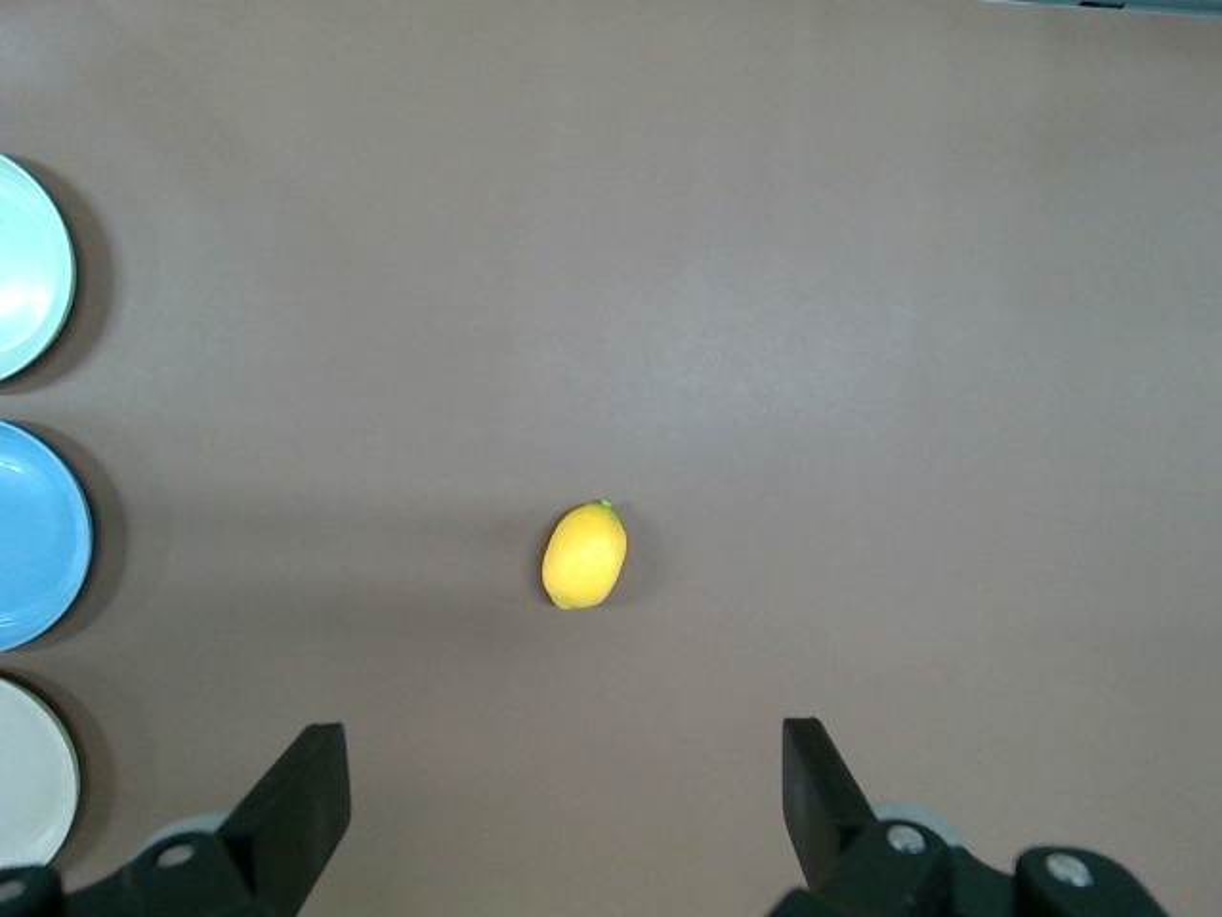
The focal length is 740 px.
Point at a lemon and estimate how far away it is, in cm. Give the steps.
Pixel: (583, 562)
Opposite edges: (584, 505), (584, 606)
Size in the image = 606 - 505 = 101 px
Physical size ~ 8.0 cm
Distance = focal length * physical size / size in the image = 740 * 8.0 / 101 = 58.6 cm
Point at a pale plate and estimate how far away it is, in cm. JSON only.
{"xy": [35, 247], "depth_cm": 60.5}
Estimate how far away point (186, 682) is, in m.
0.64
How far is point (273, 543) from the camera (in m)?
0.63
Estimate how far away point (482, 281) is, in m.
0.62
